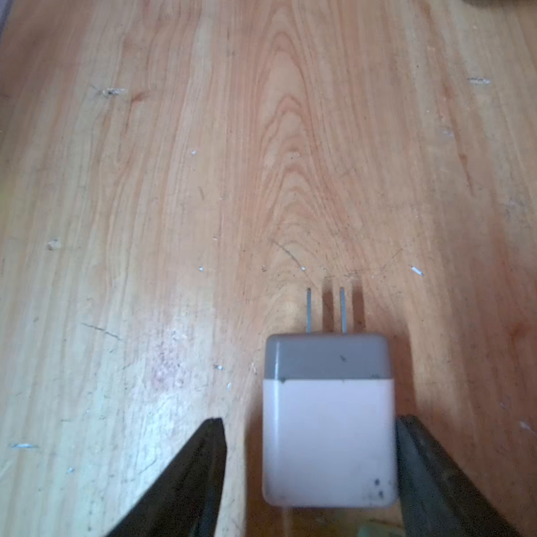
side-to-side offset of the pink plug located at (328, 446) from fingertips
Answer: 0.2 inches right.
